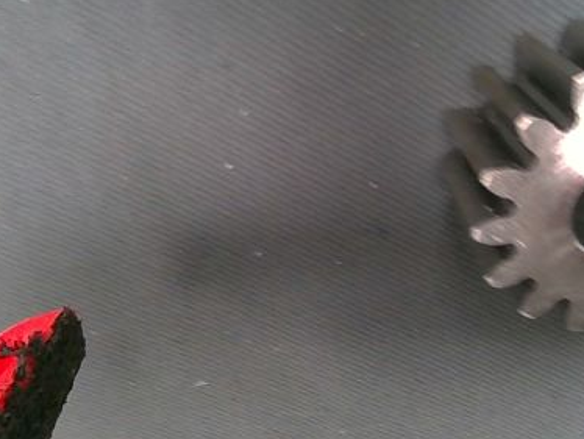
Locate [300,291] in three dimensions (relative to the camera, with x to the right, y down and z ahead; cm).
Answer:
(0.2, 1.4, 12.0)

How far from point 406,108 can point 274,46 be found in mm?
25

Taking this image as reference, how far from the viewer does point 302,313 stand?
0.403ft

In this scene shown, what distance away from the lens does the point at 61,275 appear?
11.9 cm

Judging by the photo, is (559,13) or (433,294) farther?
(433,294)

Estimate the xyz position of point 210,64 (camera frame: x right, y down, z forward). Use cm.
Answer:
(-1.3, -2.5, 9.8)

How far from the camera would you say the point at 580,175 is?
7.9cm

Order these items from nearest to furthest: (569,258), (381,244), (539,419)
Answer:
(569,258), (381,244), (539,419)

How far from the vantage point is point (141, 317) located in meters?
0.123

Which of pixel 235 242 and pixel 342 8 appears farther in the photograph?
pixel 235 242

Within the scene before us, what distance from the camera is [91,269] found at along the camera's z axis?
4.63 inches

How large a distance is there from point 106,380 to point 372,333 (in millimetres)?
57

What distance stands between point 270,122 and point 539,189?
4.5 centimetres

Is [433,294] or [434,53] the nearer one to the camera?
[434,53]

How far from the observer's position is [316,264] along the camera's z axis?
117 millimetres

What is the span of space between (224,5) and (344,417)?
92 millimetres

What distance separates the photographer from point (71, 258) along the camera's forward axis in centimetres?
11.7

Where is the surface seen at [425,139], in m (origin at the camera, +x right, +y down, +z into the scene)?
(0.023, -0.014, 0.104)

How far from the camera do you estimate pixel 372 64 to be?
0.322 feet

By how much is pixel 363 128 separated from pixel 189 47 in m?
0.032

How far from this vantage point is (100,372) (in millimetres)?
130

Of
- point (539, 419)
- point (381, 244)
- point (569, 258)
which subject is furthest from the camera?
point (539, 419)

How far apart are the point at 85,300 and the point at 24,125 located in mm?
36
